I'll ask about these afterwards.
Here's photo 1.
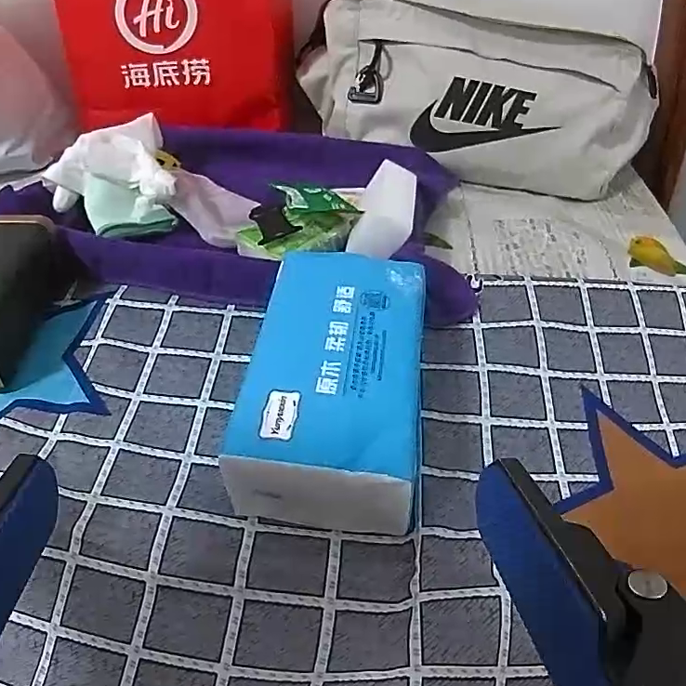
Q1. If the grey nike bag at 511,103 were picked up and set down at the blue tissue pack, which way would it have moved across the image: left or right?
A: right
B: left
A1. B

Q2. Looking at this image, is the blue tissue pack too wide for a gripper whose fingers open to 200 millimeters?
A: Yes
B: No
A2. B

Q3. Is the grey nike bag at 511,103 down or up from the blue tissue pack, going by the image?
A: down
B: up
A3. B

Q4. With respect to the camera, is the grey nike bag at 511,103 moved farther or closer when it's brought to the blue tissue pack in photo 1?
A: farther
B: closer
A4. B

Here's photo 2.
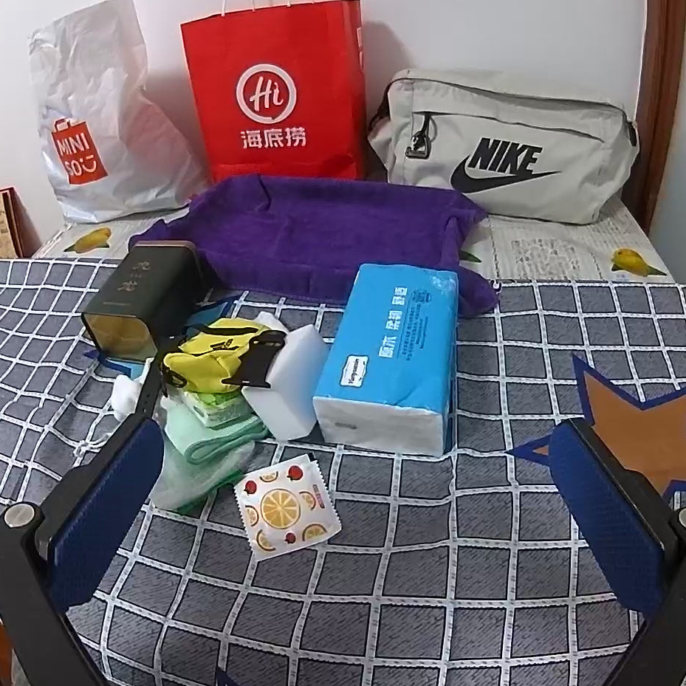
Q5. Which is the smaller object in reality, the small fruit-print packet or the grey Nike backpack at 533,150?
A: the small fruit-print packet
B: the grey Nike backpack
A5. A

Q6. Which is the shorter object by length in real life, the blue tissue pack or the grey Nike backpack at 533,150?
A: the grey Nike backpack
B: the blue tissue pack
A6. B

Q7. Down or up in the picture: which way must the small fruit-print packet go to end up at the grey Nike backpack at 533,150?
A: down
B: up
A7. B

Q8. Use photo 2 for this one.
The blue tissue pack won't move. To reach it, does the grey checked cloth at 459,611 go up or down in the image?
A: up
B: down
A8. A

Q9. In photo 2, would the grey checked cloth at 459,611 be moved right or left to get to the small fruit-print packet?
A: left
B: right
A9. A

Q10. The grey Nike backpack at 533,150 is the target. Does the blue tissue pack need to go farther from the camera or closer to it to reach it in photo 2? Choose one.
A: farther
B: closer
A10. A

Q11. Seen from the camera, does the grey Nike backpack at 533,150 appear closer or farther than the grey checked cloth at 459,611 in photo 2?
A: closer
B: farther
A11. B

